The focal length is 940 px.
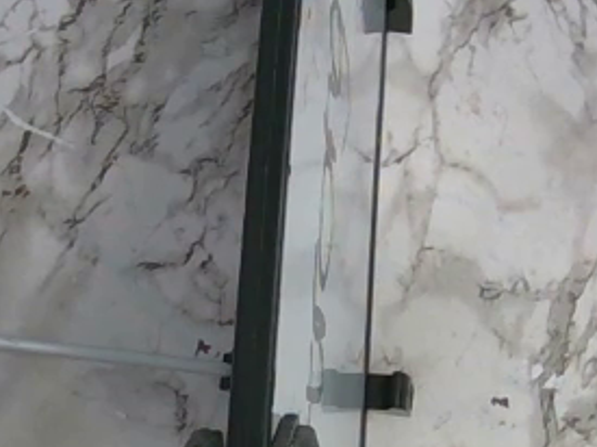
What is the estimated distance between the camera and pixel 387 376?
341 millimetres

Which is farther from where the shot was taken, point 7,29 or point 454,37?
point 454,37

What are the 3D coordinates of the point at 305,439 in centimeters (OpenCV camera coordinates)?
(0.1, 3.1, 13.2)

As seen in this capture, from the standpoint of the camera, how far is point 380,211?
384 mm

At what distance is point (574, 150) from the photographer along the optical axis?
17.77 inches

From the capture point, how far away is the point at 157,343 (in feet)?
1.035

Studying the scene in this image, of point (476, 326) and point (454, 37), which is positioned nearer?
point (476, 326)

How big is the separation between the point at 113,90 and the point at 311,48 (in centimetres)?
19.1

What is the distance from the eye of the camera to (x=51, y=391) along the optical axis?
11.55 inches

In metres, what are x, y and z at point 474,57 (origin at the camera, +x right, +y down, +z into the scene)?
(0.079, -0.073, 0.432)

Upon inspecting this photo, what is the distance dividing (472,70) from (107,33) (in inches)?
6.74

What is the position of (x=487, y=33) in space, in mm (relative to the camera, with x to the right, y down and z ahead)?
(86, -85, 440)

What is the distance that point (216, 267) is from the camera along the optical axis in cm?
33.5

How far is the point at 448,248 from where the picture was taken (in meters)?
0.396

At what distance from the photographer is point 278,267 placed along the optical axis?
0.130 metres

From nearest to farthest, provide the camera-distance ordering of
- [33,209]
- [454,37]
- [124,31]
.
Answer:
1. [33,209]
2. [124,31]
3. [454,37]

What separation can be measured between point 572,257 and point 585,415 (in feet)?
0.239

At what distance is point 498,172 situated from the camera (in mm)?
422

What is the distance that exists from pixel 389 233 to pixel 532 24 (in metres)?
0.144

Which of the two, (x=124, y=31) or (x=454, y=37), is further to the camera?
(x=454, y=37)

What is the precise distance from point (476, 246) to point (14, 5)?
20.7 centimetres

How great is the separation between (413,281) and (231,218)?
0.085 metres

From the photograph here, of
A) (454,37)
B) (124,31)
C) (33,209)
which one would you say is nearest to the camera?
(33,209)
